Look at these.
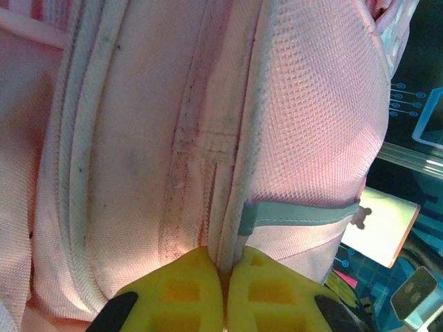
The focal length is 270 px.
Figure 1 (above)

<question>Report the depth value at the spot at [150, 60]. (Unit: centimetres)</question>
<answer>About 9.7 cm</answer>
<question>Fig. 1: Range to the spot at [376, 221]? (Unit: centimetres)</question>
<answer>About 50.9 cm</answer>
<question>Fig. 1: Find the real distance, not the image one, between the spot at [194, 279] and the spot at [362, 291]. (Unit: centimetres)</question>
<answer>About 80.2 cm</answer>
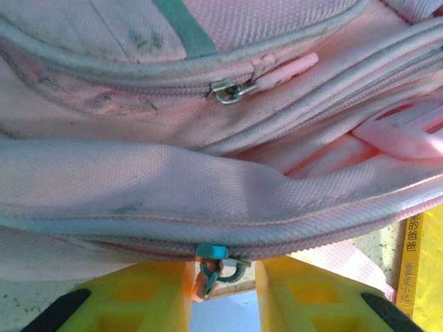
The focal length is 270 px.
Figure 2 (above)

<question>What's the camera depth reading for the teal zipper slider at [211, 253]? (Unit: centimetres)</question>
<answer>About 7.2 cm</answer>
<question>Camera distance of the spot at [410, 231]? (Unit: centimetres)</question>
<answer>About 18.8 cm</answer>
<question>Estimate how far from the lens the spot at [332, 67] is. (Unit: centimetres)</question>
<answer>About 8.4 cm</answer>
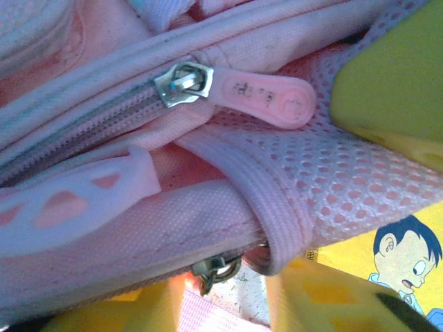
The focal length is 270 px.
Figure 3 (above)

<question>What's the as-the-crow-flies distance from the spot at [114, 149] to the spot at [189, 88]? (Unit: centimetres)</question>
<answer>About 2.6 cm</answer>
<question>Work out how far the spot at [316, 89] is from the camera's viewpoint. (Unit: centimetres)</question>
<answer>About 7.2 cm</answer>
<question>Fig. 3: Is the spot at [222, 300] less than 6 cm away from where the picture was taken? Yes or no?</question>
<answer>No</answer>
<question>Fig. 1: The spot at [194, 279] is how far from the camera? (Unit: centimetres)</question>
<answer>About 7.0 cm</answer>
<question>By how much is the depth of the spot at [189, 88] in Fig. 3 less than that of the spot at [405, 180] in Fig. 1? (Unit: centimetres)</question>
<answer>68.9 cm</answer>
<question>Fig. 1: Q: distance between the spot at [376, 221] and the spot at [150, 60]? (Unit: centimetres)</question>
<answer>About 54.2 cm</answer>
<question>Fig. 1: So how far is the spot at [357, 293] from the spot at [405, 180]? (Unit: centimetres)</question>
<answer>About 34.0 cm</answer>
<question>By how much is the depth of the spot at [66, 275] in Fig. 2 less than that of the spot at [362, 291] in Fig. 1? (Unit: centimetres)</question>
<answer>60.2 cm</answer>
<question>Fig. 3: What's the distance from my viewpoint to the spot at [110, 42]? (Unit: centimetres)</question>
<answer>About 8.3 cm</answer>
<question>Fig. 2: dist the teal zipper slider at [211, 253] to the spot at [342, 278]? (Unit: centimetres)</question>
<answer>About 3.5 cm</answer>
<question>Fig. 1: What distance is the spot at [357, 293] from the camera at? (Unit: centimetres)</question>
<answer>About 71.0 cm</answer>
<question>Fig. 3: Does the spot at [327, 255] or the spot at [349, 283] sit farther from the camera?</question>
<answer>The spot at [327, 255]</answer>
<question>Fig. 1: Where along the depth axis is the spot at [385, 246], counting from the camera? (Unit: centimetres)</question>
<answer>About 49.5 cm</answer>
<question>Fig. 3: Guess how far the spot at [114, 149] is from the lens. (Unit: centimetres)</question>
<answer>About 7.1 cm</answer>
